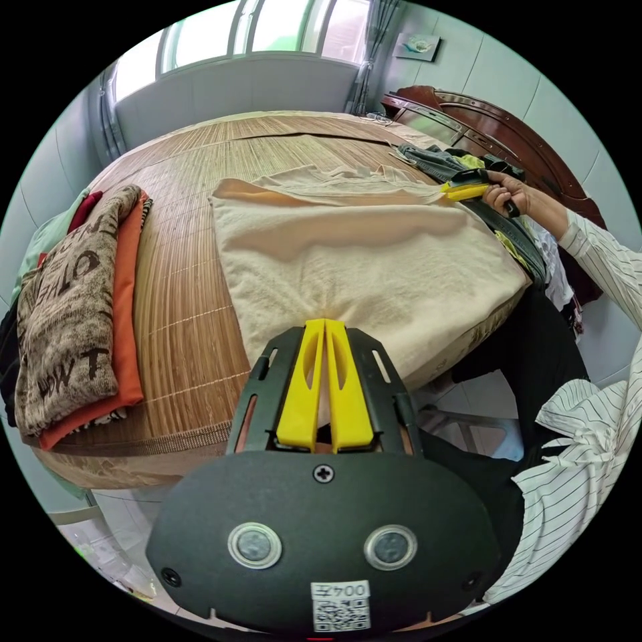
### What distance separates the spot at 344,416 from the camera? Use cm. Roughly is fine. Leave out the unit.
7

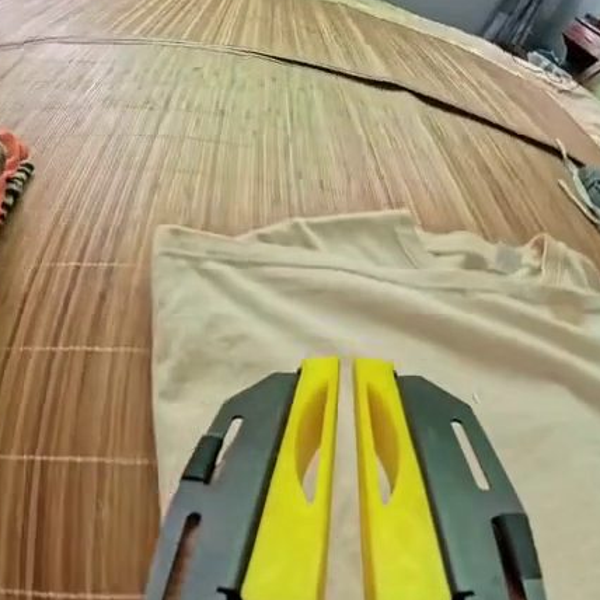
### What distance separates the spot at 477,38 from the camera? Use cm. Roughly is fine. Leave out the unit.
136

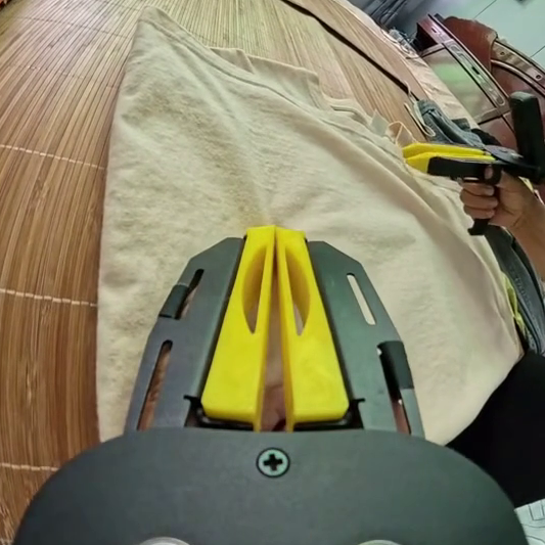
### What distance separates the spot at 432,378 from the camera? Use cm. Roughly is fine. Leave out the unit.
23

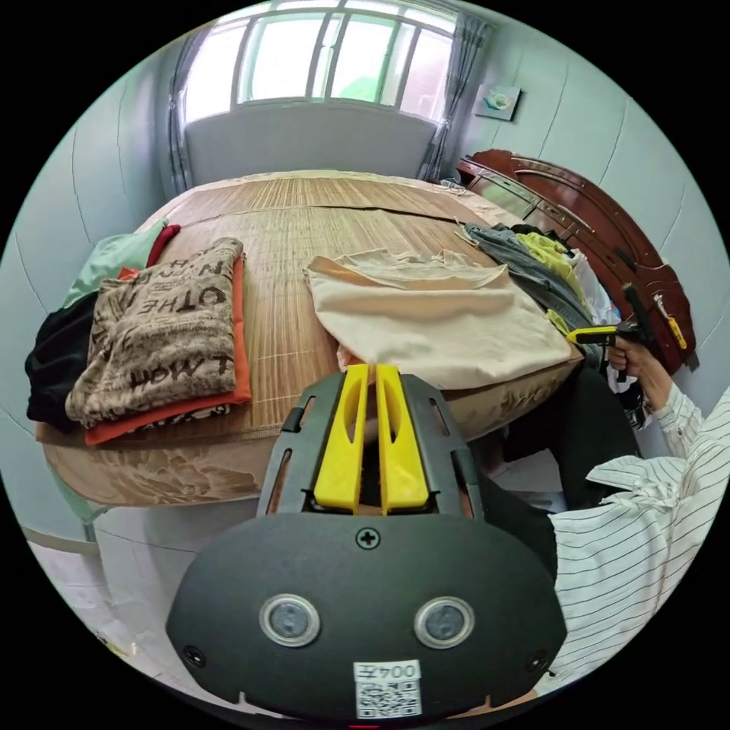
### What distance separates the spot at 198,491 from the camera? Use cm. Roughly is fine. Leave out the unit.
26

